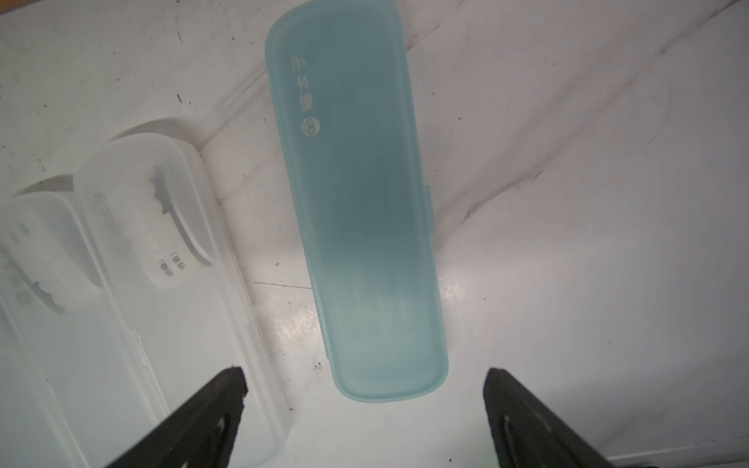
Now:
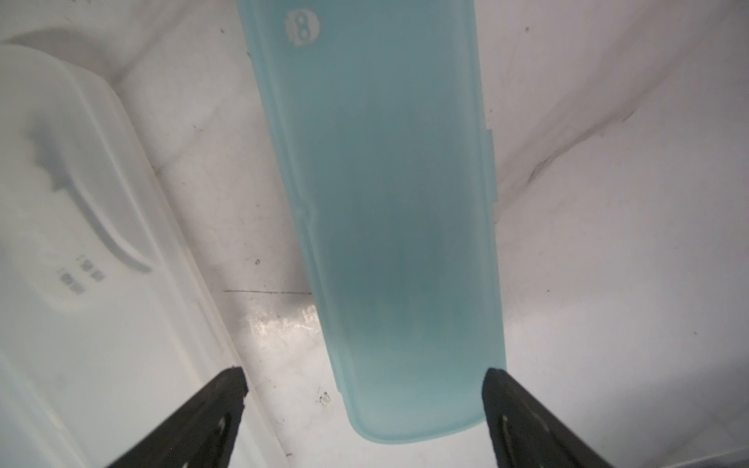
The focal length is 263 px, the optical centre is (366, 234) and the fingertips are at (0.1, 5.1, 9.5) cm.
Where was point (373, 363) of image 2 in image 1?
[351, 341]
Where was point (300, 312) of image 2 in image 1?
[303, 301]
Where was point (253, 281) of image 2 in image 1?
[274, 277]
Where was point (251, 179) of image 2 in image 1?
[276, 209]
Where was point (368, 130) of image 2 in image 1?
[350, 182]
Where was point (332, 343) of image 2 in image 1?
[324, 325]
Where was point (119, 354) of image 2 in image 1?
[188, 319]
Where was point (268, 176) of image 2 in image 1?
[286, 208]
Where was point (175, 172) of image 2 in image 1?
[230, 203]
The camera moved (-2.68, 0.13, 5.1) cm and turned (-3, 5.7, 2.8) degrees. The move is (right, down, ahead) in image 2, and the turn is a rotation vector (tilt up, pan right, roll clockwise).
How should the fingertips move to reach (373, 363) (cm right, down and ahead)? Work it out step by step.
Match in image 1: (351, 341)
Lens distortion: small
With the camera's turn undone = (351, 341) rotated by (3, -5.7, -2.8) degrees = (330, 327)
Disparity in x = 330 - 373 = -43 px
Pixels from centre = 330 - 366 = -36 px
Depth = (focal length × move right - pixels from centre × move ahead) / disparity = (263 × (-2.68) - (-36) × 5.1) / (-43) = (-704.84 - (-183.6)) / (-43) = -521.24 / (-43) = 12.1 cm
Right of the camera ≈ 0.3 cm
Down from the camera ≈ 5.6 cm
Offset = (right, down, depth) - fingertips = (0.3, 5.6, 12.1) - (0.1, 5.1, 9.5) = (0.2, 0.5, 2.6) cm
Between the fingers? no
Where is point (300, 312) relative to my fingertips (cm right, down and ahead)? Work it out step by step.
Match in image 1: (303, 301)
Lens distortion: small
With the camera's turn undone = (303, 301) rotated by (3, -5.7, -2.8) degrees = (279, 292)
Disparity in x = 279 - 300 = -21 px
Pixels from centre = 279 - 366 = -87 px
Depth = (focal length × move right - pixels from centre × move ahead) / disparity = (263 × (-2.68) - (-87) × 5.1) / (-21) = (-704.84 - (-443.7)) / (-21) = -261.14 / (-21) = 12.4 cm
Right of the camera ≈ -3.1 cm
Down from the camera ≈ 3.4 cm
Offset = (right, down, depth) - fingertips = (-3.1, 3.4, 12.4) - (0.1, 5.1, 9.5) = (-3.2, -1.7, 2.9) cm
Between the fingers? no
